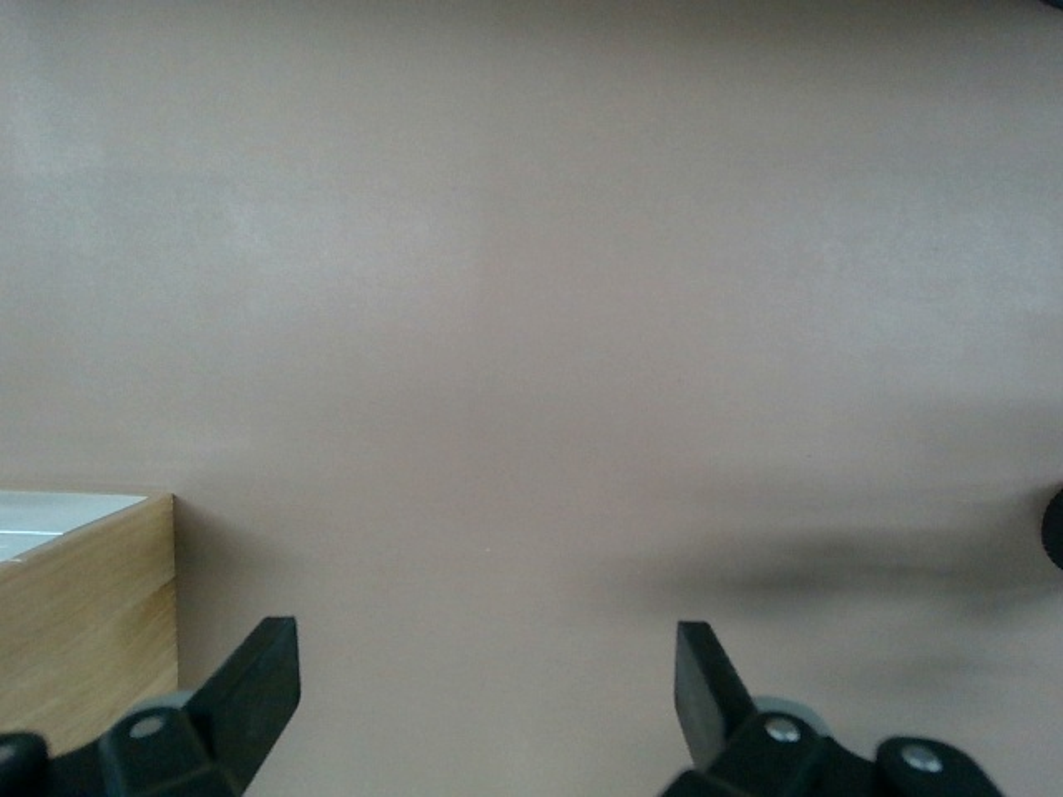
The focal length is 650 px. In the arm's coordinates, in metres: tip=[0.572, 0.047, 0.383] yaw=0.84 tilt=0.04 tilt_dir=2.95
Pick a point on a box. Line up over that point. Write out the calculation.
Box: at (90, 606)
Going straight down, the gripper lands at: (527, 435)
Gap right in the picture ≈ -0.309 m
Gap up in the picture ≈ -0.105 m
Picture right, in the arm's axes = (cos(yaw), sin(yaw)) = (cos(0.84), sin(0.84)) = (0.667, 0.745)
Picture up, in the arm's axes = (-sin(yaw), cos(yaw)) = (-0.745, 0.667)
Move = gap right * picture right + gap up * picture up = -0.309 * (0.667, 0.745) + (-0.105) * (-0.745, 0.667) = (-0.128, -0.300) m
Target = tip + move = (0.572, 0.047) + (-0.128, -0.300) = (0.444, -0.253) m
Length of the move = sqrt((-0.128)^2 + (-0.300)^2) = 0.326 m
Lined up before moving (within 0.02 m)? 0.326 >= 0.02, so no
